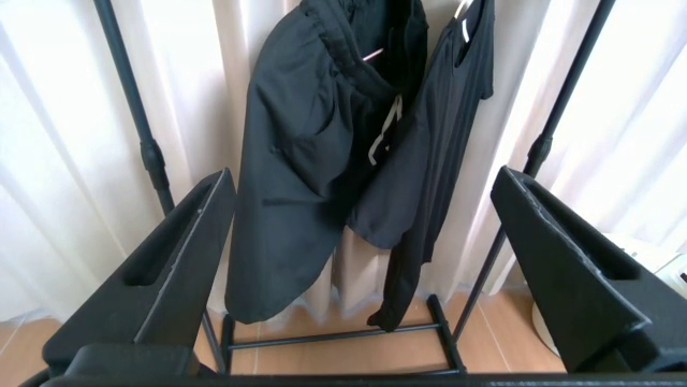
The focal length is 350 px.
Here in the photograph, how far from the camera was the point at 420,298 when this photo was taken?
1354 millimetres

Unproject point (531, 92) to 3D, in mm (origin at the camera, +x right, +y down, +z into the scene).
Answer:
(437, -230, 784)

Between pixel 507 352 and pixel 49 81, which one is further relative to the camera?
pixel 507 352

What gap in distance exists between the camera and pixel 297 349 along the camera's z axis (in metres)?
1.184

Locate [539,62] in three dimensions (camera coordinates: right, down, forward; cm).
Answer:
(43.1, -28.3, 74.3)

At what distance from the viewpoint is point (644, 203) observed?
3.328ft

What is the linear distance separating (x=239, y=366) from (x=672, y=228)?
1438 mm

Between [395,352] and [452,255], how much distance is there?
0.386m

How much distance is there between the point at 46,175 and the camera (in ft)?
2.697

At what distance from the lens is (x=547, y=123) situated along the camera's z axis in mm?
786

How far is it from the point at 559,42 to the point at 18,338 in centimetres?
180.4

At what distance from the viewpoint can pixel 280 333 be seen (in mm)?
1237

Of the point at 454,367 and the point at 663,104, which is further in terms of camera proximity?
the point at 454,367

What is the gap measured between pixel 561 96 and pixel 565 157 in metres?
0.244

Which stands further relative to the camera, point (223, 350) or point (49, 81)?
point (223, 350)

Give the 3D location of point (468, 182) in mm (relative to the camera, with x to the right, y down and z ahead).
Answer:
(354, -34, 952)

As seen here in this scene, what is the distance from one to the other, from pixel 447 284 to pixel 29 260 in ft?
4.309

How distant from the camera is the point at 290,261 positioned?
0.641m

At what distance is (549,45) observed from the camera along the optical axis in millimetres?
725

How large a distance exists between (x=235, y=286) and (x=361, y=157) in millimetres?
331

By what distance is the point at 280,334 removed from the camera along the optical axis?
4.045 feet
